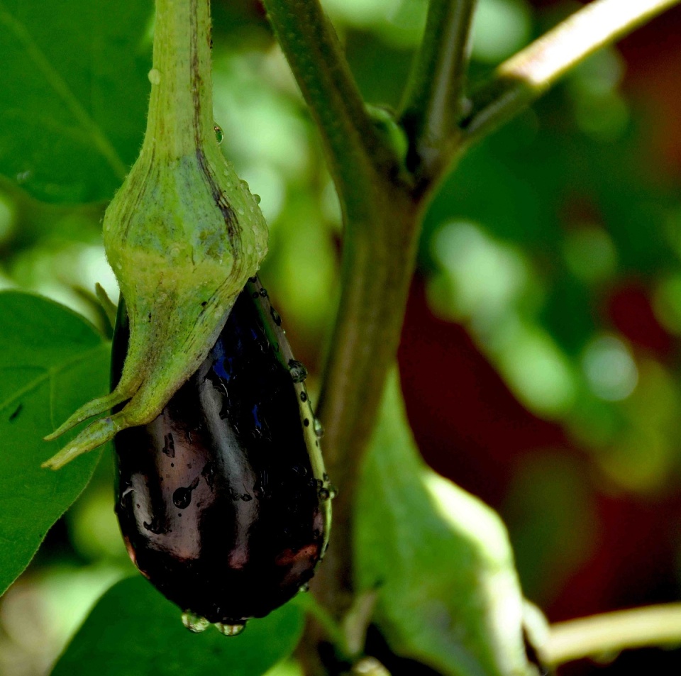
From the viewpoint of this photo, the eggplant at x=228, y=476 is 10 in away.
